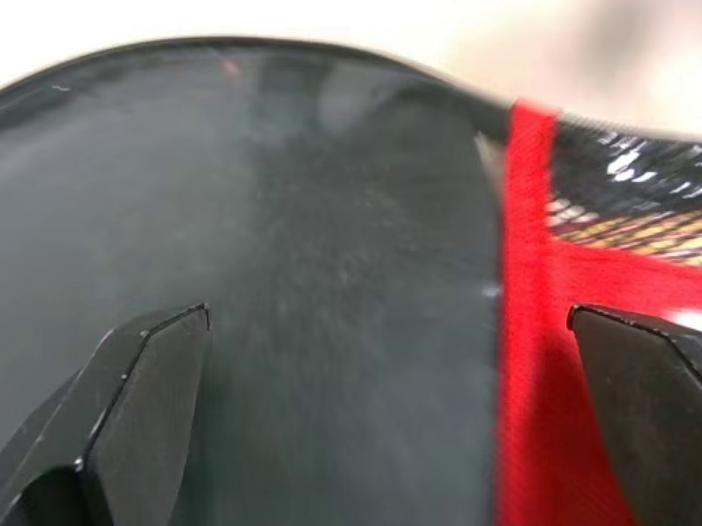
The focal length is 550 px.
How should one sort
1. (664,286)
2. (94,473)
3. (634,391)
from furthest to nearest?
(664,286) → (634,391) → (94,473)

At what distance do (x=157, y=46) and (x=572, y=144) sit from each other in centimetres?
12.3

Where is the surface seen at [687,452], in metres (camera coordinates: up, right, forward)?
(-0.025, 0.044, 0.071)

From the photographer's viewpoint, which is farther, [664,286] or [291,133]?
[291,133]

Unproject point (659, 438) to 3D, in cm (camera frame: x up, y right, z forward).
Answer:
(-2.5, 4.3, 7.7)

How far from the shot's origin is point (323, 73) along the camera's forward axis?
0.159m

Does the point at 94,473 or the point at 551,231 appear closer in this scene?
the point at 94,473

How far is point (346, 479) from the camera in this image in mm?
100

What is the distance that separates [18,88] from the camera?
0.157 meters

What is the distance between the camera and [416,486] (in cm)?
9.9

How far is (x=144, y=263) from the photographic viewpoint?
127 mm

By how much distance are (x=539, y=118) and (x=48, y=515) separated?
0.128 meters

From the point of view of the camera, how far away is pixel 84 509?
6.0 centimetres

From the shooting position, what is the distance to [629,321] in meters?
0.086

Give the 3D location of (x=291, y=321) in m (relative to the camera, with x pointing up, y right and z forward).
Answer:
(-0.012, -0.013, 0.118)

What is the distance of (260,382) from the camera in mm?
111

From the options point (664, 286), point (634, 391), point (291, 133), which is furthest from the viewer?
point (291, 133)

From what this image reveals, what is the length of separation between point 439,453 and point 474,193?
6.1 centimetres

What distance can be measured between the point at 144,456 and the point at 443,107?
118 millimetres

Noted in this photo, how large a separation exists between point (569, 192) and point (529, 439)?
0.060 m

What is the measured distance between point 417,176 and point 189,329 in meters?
0.072

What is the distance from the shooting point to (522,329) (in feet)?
0.360
